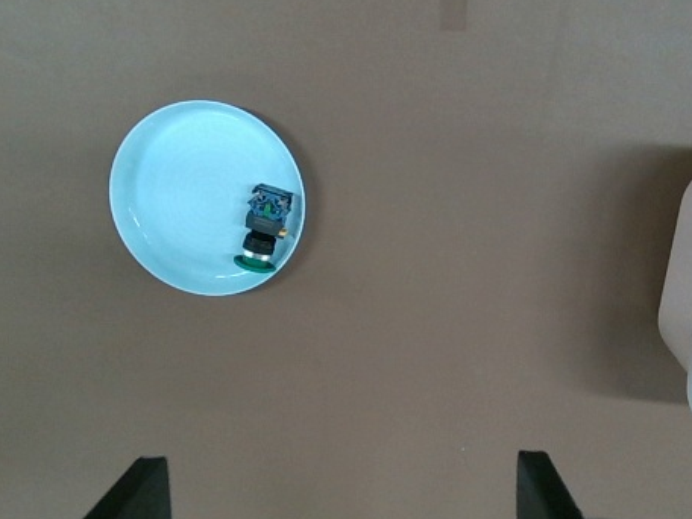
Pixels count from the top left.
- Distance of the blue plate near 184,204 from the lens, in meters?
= 0.572
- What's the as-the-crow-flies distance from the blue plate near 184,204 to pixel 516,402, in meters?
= 0.386
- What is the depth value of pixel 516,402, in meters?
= 0.596
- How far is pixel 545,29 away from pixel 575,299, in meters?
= 0.254
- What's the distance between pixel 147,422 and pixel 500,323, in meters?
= 0.385
